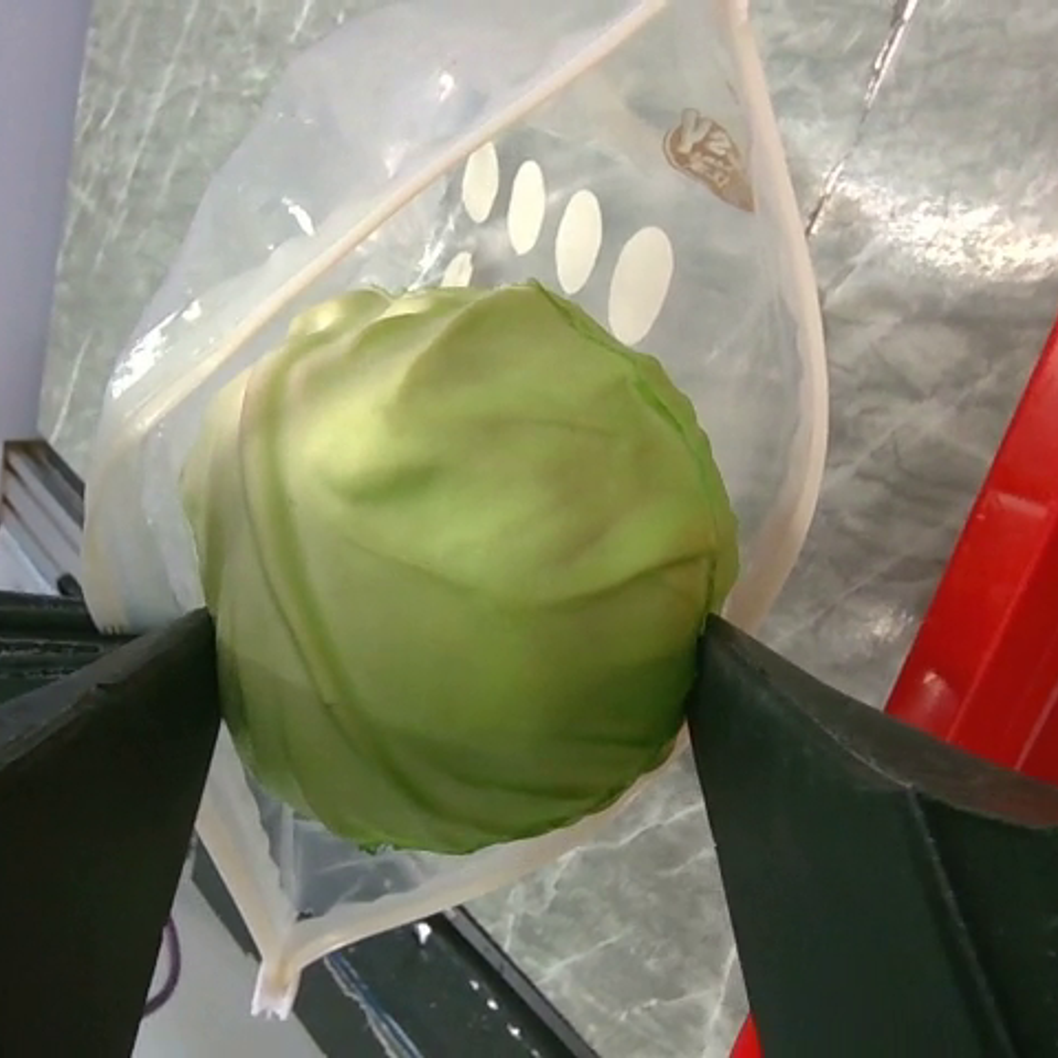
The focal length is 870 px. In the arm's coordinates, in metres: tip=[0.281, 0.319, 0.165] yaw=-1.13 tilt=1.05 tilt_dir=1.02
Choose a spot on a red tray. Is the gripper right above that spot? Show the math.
Red tray: pixel (1034, 671)
Going straight down, the gripper lands at: (451, 632)
Gap right in the picture ≈ 0.065 m
Gap up in the picture ≈ -0.015 m
Picture right, in the arm's axes = (cos(yaw), sin(yaw)) = (cos(-1.13), sin(-1.13)) = (0.427, -0.904)
Picture up, in the arm's axes = (-sin(yaw), cos(yaw)) = (0.904, 0.427)
Move = gap right × picture right + gap up × picture up = 0.065 × (0.427, -0.904) + (-0.015) × (0.904, 0.427) = (0.014, -0.065) m
Goal = tip + move = (0.281, 0.319) + (0.014, -0.065) = (0.295, 0.254) m
Length of the move = √(0.014² + (-0.065)²) = 0.066 m
Lined up (within 0.02 m)? 0.066 ≥ 0.02, so no
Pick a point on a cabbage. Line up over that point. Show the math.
Cabbage: pixel (457, 505)
Going straight down, the gripper lands at: (451, 632)
Gap right in the picture ≈ 0.023 m
Gap up in the picture ≈ 0.023 m
Picture right, in the arm's axes = (cos(yaw), sin(yaw)) = (cos(-1.13), sin(-1.13)) = (0.427, -0.904)
Picture up, in the arm's axes = (-sin(yaw), cos(yaw)) = (0.904, 0.427)
Move = gap right × picture right + gap up × picture up = 0.023 × (0.427, -0.904) + 0.023 × (0.904, 0.427) = (0.031, -0.011) m
Goal = tip + move = (0.281, 0.319) + (0.031, -0.011) = (0.312, 0.308) m
Length of the move = √(0.031² + (-0.011)²) = 0.033 m
Lined up before moving (within 0.02 m)? 0.033 ≥ 0.02, so no
